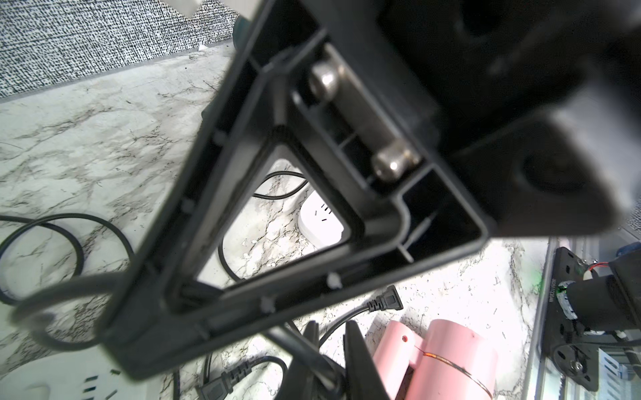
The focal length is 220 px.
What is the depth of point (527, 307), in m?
0.33
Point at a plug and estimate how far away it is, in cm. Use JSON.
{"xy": [386, 302], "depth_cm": 26.4}
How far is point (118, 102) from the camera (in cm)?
31.9
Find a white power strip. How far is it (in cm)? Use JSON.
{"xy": [319, 224], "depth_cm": 27.2}
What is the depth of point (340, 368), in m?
0.07
